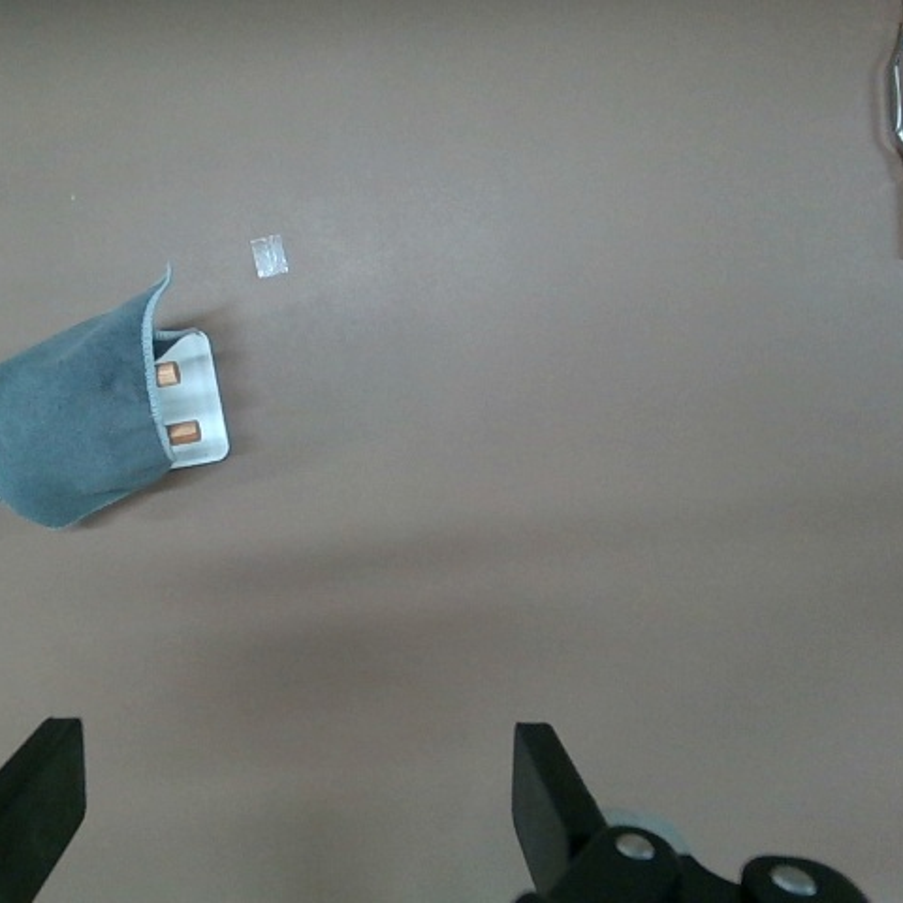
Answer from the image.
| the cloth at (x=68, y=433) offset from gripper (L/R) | Left 6.5 in |
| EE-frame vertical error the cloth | Up 2.1 in |
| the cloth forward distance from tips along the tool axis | 11.6 in |
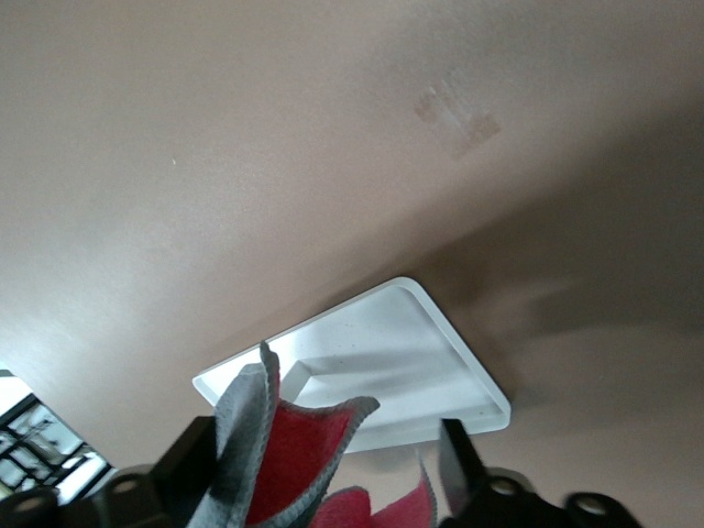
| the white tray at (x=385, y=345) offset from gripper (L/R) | Right 1.1 in |
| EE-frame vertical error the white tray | Up 0.5 in |
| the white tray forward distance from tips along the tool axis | 3.1 in |
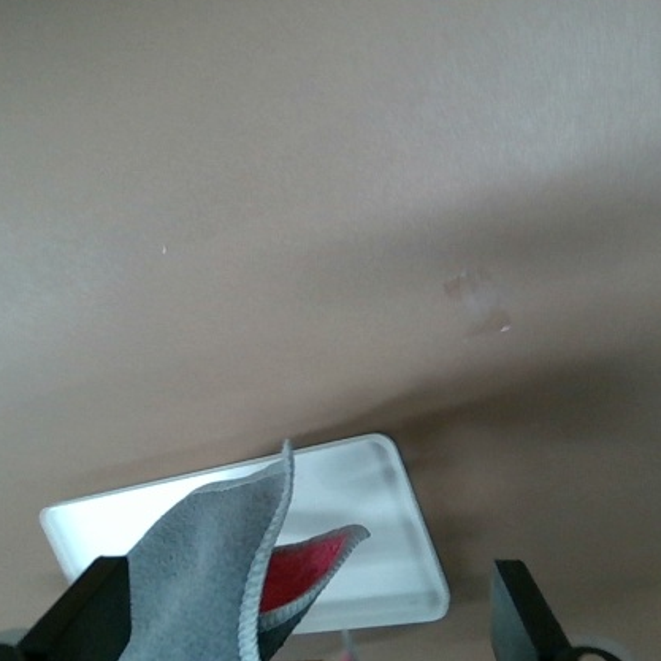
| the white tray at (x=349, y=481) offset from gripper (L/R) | Right 0.3 in |
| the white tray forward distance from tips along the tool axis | 5.8 in |
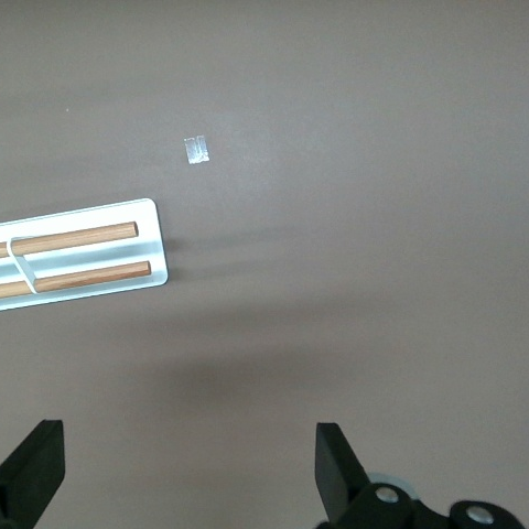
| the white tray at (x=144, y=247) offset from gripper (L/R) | Left 3.1 in |
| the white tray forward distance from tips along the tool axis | 14.3 in |
